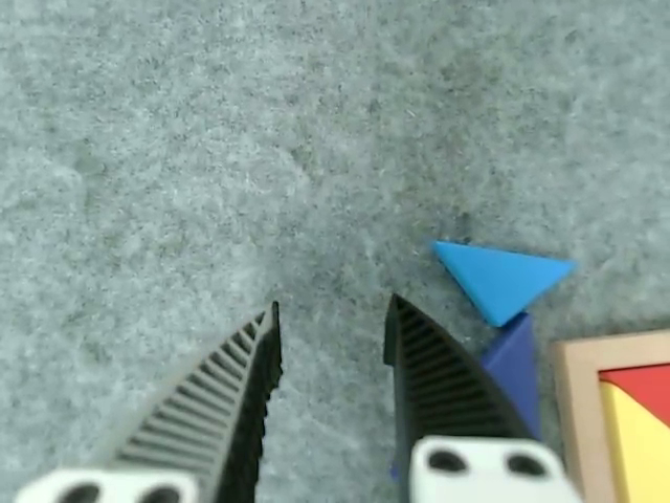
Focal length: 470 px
Measured from the camera, the grey carpet at (210, 157) is 163 mm away.
From where the picture was taken, the surface at (155, 35) is about 168 mm away.
The estimated distance from the grey carpet at (210, 157) to the surface at (429, 425) is 115 mm.
Along the camera's viewing axis, the light blue triangle at (503, 277) is 153 mm out.
Along the camera's viewing axis, the surface at (262, 53) is 169 mm out.
